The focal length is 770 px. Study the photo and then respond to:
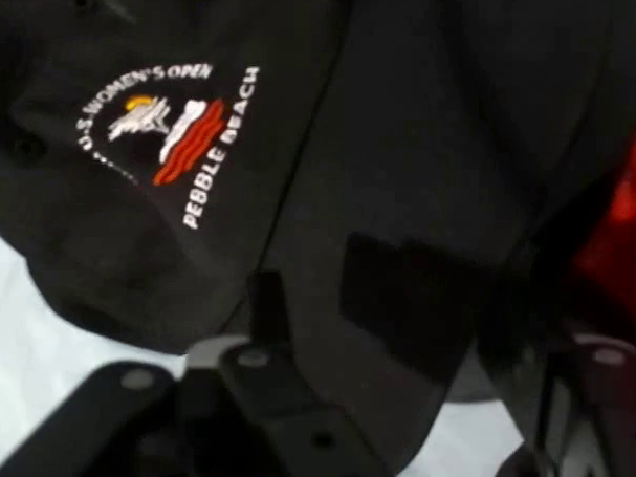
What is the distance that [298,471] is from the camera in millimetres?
91

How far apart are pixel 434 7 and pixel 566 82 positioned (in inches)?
1.40

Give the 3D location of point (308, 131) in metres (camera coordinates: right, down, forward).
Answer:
(-0.003, -0.028, 0.199)

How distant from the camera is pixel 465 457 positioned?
0.26m

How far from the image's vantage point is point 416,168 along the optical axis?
0.598ft

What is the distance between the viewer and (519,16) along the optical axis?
16.9 centimetres

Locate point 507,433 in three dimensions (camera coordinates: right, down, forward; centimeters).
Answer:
(5.9, 6.1, 24.8)

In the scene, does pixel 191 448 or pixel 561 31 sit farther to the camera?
pixel 561 31

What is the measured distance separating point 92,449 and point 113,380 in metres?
0.02

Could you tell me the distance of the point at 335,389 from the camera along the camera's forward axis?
193mm

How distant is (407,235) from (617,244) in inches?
1.76

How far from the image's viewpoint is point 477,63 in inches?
6.82

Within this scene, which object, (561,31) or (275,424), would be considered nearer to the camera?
(275,424)

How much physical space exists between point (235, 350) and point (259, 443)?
0.103 feet

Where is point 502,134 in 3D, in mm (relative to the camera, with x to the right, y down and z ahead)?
(39, -22, 171)

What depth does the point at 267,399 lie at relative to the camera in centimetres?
11.3

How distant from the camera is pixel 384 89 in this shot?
0.611 feet

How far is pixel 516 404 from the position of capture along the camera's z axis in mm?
157

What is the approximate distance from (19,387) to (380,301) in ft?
1.02

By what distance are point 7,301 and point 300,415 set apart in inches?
14.30
